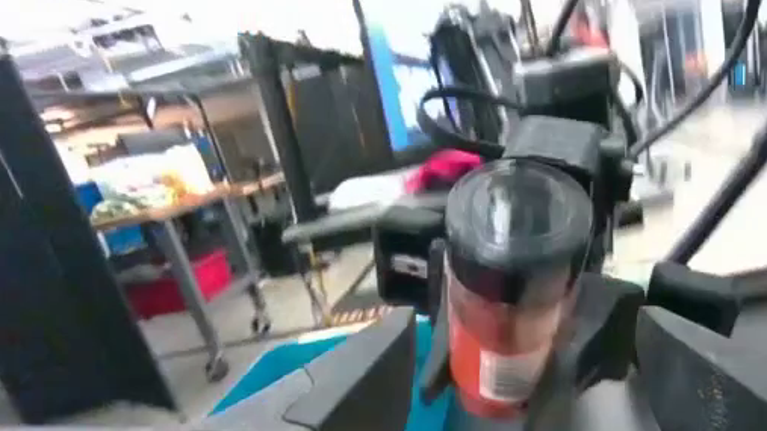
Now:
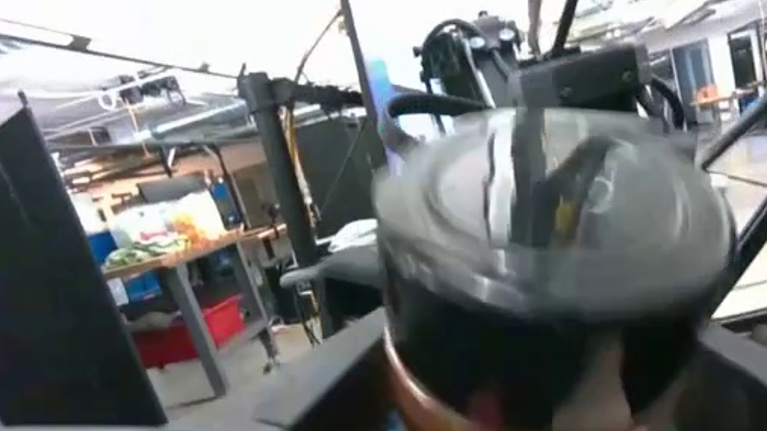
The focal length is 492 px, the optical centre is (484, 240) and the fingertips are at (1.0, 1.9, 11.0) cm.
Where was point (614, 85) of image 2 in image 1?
[593, 87]
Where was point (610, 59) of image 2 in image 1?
[591, 66]
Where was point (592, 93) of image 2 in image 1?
[576, 93]
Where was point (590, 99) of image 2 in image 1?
[574, 98]
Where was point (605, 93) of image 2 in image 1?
[586, 93]
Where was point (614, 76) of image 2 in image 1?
[593, 79]
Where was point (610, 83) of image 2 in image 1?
[590, 86]
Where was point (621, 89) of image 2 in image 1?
[598, 90]
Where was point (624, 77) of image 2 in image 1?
[600, 81]
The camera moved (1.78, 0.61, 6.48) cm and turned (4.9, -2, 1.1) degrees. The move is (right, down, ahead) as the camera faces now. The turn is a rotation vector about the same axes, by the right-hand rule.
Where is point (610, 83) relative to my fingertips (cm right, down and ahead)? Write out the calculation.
Match in image 1: (590, 86)
Lens distortion: small
With the camera's turn undone = (590, 86) rotated by (-4.9, 2, -1.1) degrees = (603, 128)
Parallax in y = 128 - 83 = 45 px
Pixels from centre = 128 - 240 = -112 px
Depth = (focal length * move down - pixels from centre * move ahead) / parallax = (492 * 0.61 - (-112) * 6.48) / 45 = (300.12 - (-725.76)) / 45 = 1025.88 / 45 = 22.8 cm
Right of the camera = (x - centre x) * depth / focal length = (610 - 484) * 22.8 / 492 = 5.8 cm
Down from the camera = (y - centre y) * depth / focal length = (83 - 240) * 22.8 / 492 = -7.3 cm
From the fingertips = (right, down, depth) - fingertips = (5.8, -7.3, 22.8) - (1.0, 1.9, 11.0) = (4.8, -9.2, 11.8) cm
Between the fingers? no
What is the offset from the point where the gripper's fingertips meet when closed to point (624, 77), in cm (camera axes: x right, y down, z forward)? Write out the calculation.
Match in image 1: (600, 81)
Lens distortion: small
With the camera's turn undone = (600, 81) rotated by (-4.9, 2, -1.1) degrees = (613, 123)
Parallax in y = 123 - 77 = 46 px
Pixels from centre = 123 - 240 = -117 px
Depth = (focal length * move down - pixels from centre * move ahead) / parallax = (492 * 0.61 - (-117) * 6.48) / 46 = (300.12 - (-758.16)) / 46 = 1058.28 / 46 = 23.0 cm
Right of the camera = (x - centre x) * depth / focal length = (624 - 484) * 23.0 / 492 = 6.5 cm
Down from the camera = (y - centre y) * depth / focal length = (77 - 240) * 23.0 / 492 = -7.6 cm
From the fingertips = (right, down, depth) - fingertips = (6.5, -7.6, 23.0) - (1.0, 1.9, 11.0) = (5.5, -9.5, 12.0) cm
Between the fingers? no
